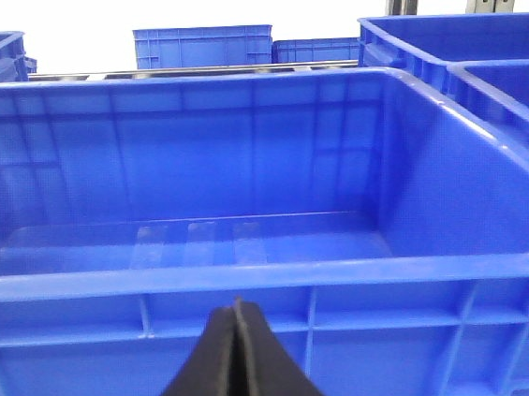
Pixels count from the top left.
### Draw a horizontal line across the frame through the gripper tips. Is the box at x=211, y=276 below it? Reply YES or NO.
NO

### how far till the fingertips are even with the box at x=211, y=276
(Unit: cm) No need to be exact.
6

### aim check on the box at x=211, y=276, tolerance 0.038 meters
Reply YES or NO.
YES

